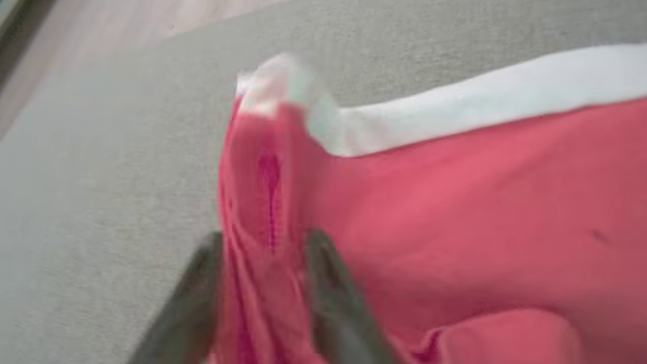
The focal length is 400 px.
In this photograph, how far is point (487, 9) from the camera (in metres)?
0.195

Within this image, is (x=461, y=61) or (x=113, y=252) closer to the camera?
(x=461, y=61)

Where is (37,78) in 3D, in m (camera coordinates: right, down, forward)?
(-1.161, -0.429, 1.485)

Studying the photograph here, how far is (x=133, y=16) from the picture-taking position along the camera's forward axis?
52.34 inches

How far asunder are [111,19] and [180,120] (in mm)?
1454

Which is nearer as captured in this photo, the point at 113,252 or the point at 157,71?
the point at 113,252

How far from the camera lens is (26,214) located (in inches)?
11.37

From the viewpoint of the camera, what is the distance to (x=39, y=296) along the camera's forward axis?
229mm

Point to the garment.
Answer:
(508, 210)

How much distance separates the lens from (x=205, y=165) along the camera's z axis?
217 mm

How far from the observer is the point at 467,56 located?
183mm

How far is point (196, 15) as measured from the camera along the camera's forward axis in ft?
3.684

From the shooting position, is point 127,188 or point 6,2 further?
point 6,2

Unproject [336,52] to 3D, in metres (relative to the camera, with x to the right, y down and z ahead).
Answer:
(0.006, -0.069, 0.222)

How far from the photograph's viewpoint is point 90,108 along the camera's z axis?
33.0cm

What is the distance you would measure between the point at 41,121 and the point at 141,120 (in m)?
0.187

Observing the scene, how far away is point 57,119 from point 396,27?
32.9 cm

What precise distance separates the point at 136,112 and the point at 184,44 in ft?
0.229
